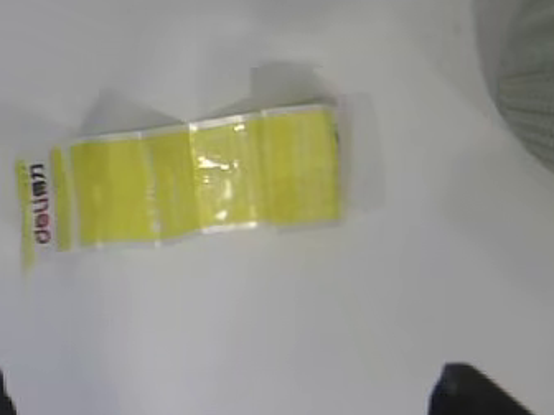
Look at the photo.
Which direction should the gripper move sideways to line up with the yellow waste paper at (x=258, y=168)?
right

Advancing 0.3 metres: do the gripper fingertips pass the yellow waste paper at (x=258, y=168)?
yes

